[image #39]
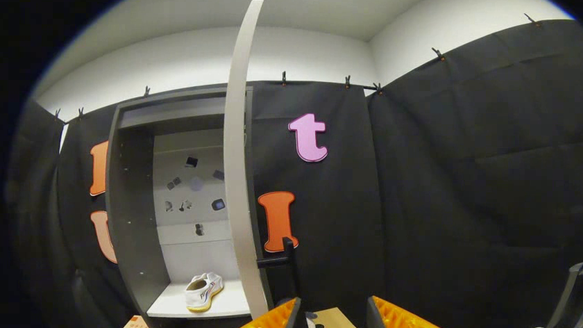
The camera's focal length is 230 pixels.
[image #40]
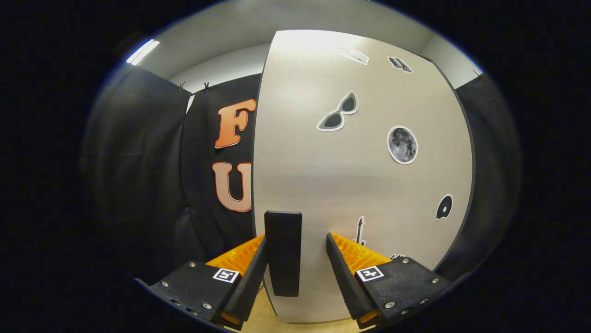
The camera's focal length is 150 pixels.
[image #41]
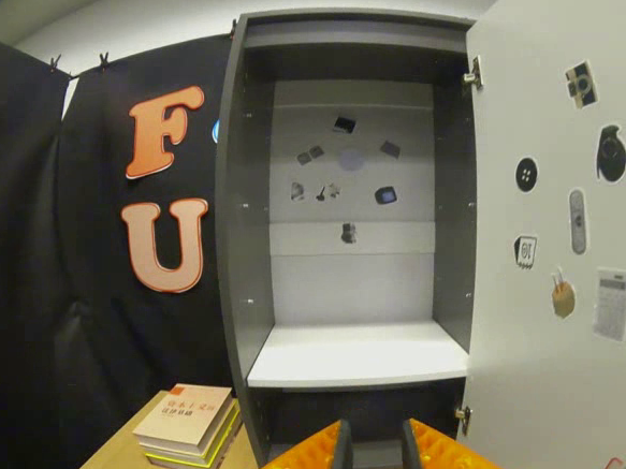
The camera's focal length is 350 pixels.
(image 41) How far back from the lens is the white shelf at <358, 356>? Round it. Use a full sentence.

The distance from the camera to the white shelf at <358, 356> is 0.55 metres.

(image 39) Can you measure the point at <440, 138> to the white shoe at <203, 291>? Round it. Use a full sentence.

The distance from the point at <440, 138> to the white shoe at <203, 291> is 1.10 metres.

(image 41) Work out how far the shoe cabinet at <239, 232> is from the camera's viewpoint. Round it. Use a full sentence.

Seen from the camera, the shoe cabinet at <239, 232> lies at a depth of 0.52 metres.

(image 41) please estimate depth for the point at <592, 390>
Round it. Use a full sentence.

The camera's distance to the point at <592, 390> comes out to 0.20 metres.

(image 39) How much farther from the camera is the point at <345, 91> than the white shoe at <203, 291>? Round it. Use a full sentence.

Along the viewing axis, the point at <345, 91> lies beyond the white shoe at <203, 291> by 0.82 metres.

